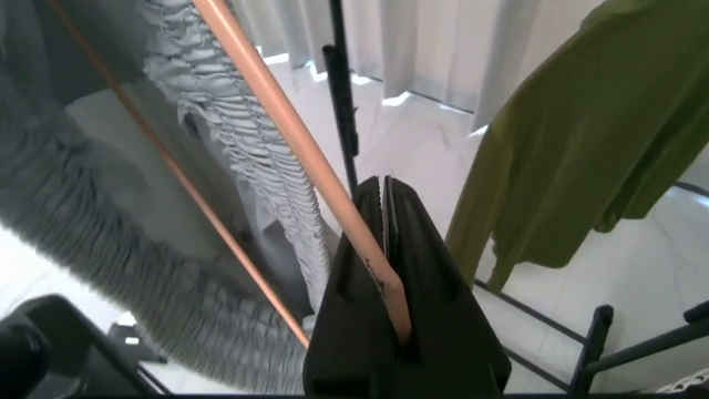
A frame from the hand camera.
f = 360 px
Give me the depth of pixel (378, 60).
156.1 centimeters
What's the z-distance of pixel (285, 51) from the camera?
179.7 centimeters
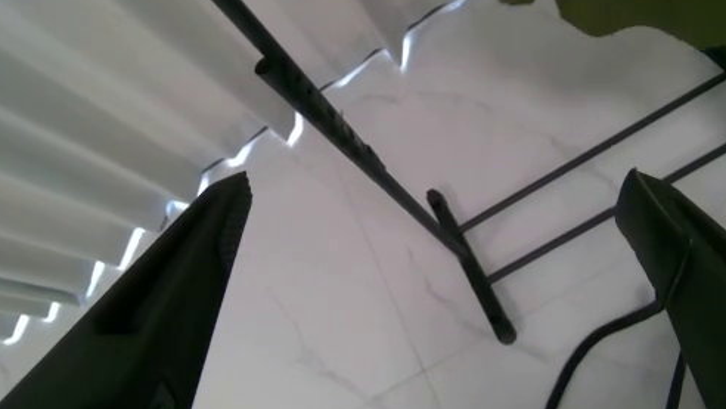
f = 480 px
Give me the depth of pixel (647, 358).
87.2 centimeters
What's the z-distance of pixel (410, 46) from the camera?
145.9 centimeters
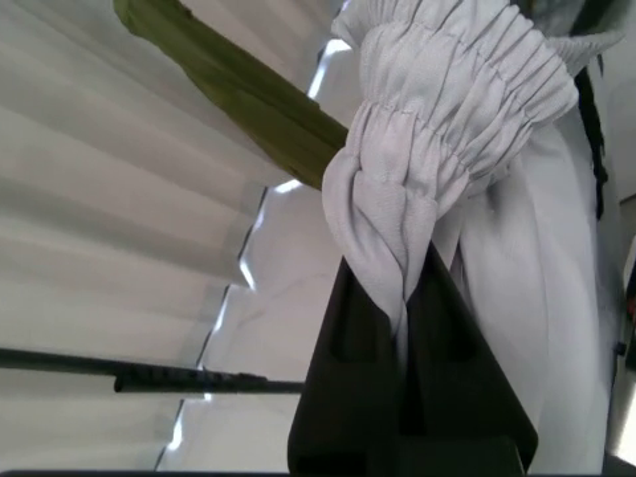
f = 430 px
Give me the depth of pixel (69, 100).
112.3 centimeters
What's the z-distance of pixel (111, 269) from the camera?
130.8 centimeters
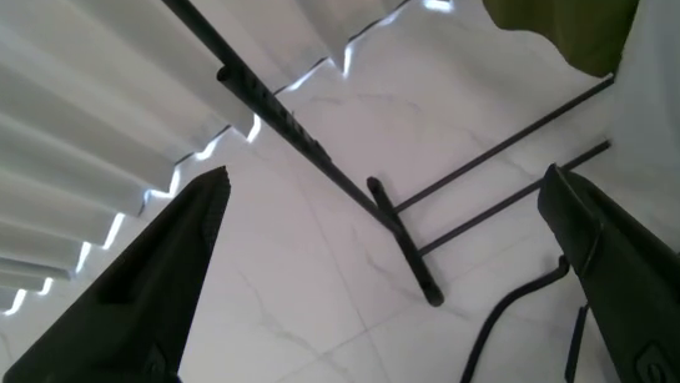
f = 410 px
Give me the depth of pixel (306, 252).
123.9 centimeters
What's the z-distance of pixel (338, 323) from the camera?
111.1 centimeters
